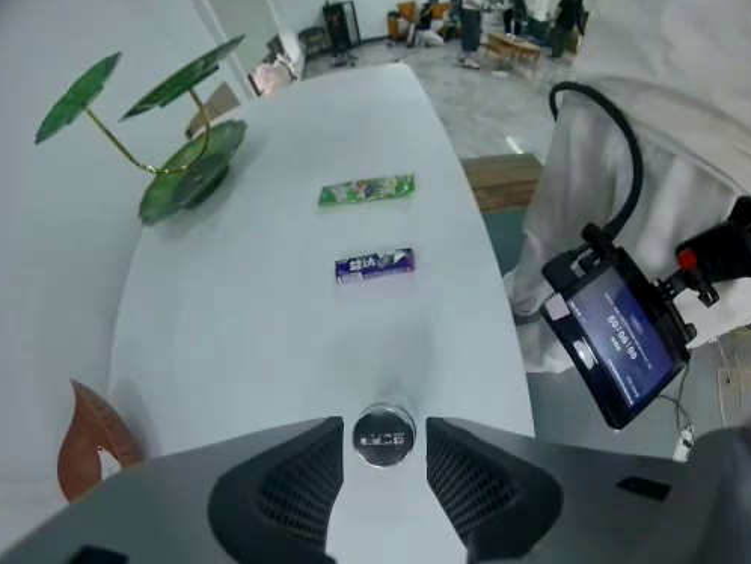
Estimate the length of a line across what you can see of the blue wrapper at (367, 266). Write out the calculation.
Physical size ≈ 7.4 cm
Edge pixels: (336, 272), (413, 259)
Size in the image = √((413 - 336)² + (272 - 259)²) = 78 px
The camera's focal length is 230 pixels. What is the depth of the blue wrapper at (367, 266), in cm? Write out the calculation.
Depth = focal length · physical size / size in the image = 230 · 7.4 / 78 = 21.8 cm
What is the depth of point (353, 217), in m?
0.24
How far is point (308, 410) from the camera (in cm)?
18.6
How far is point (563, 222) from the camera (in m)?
0.36
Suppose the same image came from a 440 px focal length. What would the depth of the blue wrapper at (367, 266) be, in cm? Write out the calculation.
Depth = focal length · physical size / size in the image = 440 · 7.4 / 78 = 41.7 cm
